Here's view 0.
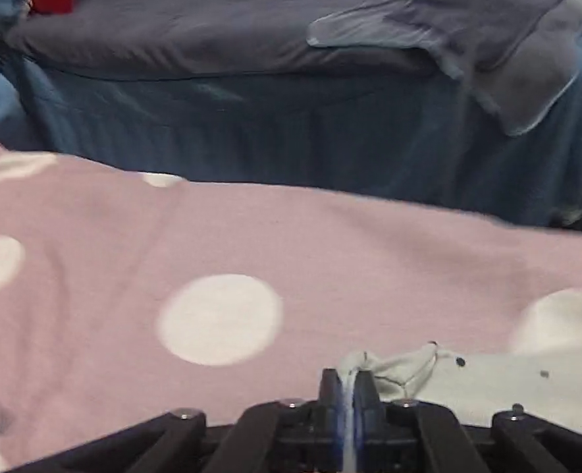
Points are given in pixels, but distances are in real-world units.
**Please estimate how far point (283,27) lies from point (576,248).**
52.4 centimetres

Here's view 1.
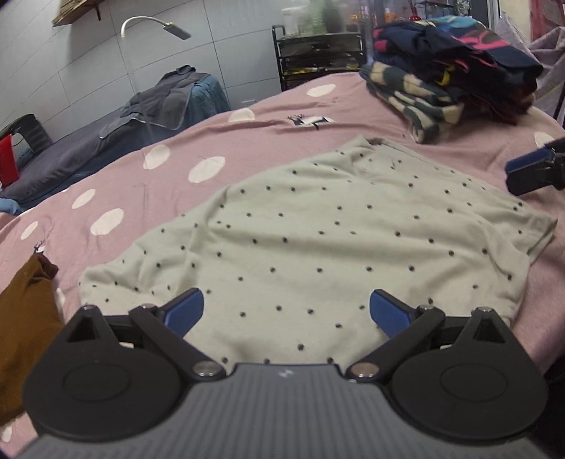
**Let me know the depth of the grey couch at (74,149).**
85.7 centimetres

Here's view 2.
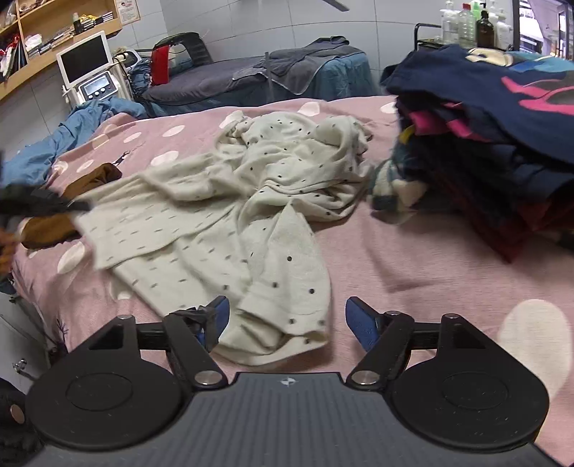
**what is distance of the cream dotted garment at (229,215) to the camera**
23.2 centimetres

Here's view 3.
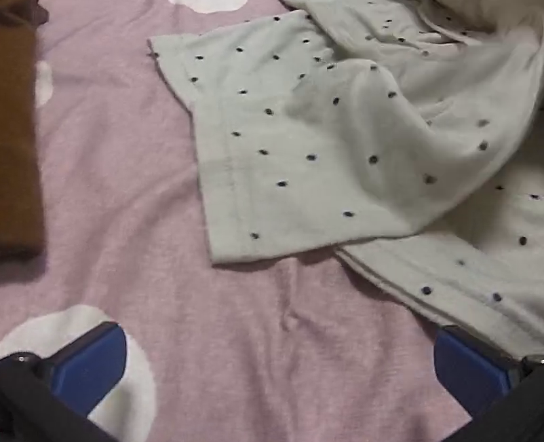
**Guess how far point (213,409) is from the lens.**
15.8 centimetres

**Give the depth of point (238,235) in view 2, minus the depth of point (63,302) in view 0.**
-5.3 centimetres

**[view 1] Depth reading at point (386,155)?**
28.5 centimetres

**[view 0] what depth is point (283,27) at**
65.2 centimetres

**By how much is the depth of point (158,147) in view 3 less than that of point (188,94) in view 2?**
97.8 centimetres

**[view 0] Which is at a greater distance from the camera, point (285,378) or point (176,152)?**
Point (176,152)

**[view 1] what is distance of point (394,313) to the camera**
10.5 centimetres

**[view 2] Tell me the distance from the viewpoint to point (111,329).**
7.0 centimetres

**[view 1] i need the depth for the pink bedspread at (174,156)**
47.0 centimetres

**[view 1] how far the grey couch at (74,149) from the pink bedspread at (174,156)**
80.6 centimetres

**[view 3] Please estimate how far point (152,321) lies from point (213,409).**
3.7 centimetres

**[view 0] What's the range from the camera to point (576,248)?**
26.7 centimetres

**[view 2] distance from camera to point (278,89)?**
87.5 centimetres

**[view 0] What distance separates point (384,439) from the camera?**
9.0 centimetres

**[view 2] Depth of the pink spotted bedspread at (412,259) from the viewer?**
18.0 centimetres

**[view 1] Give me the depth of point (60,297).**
25.5 centimetres

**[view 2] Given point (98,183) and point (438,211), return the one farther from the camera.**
Point (98,183)

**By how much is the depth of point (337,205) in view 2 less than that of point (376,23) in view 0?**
31.8 centimetres

